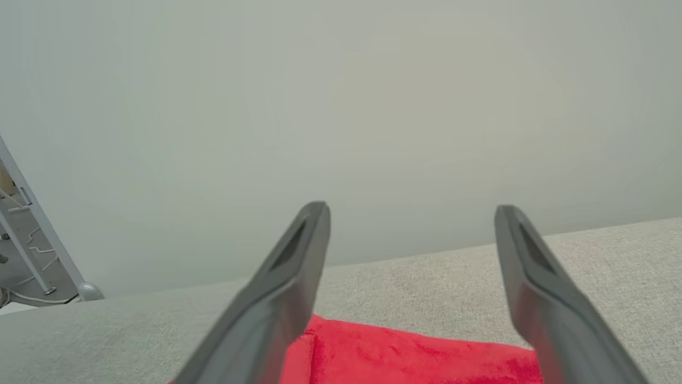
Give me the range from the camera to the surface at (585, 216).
About 55.8 cm

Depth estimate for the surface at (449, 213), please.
About 60.1 cm

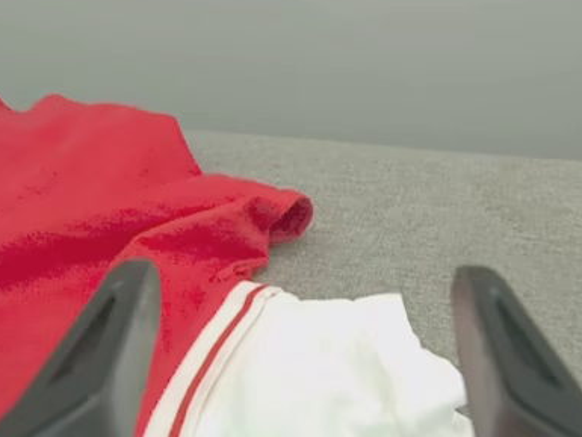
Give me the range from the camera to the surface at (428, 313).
About 27.7 cm

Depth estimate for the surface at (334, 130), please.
About 61.5 cm

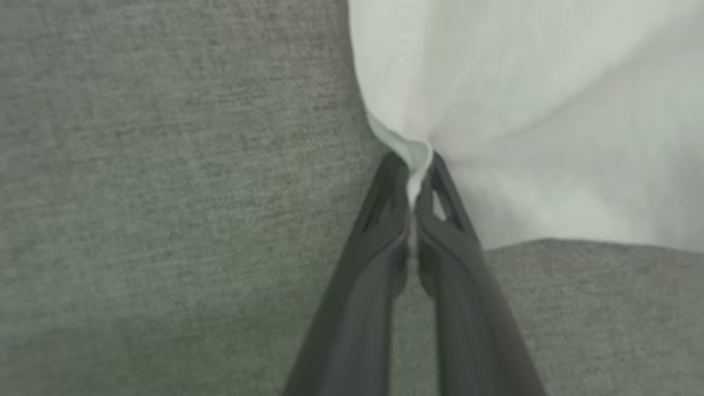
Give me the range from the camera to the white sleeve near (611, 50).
About 8.6 cm

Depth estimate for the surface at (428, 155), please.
About 8.8 cm

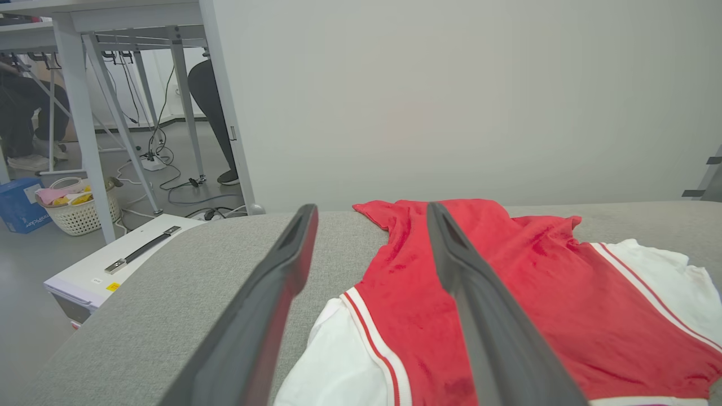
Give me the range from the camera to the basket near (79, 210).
About 92.8 cm

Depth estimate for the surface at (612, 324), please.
About 23.6 cm

